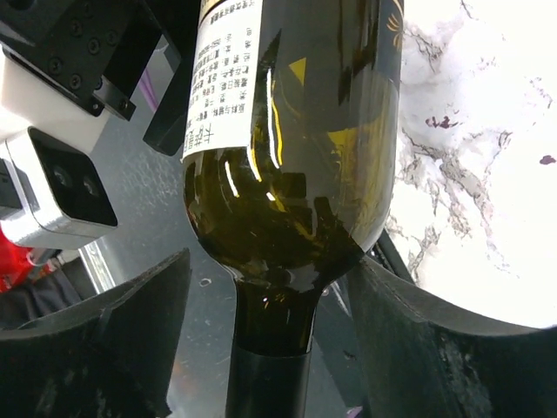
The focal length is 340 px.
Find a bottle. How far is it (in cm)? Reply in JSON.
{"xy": [289, 147], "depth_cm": 9.4}
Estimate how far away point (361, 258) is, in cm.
11.5
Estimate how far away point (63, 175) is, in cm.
13.2
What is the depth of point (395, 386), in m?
0.080
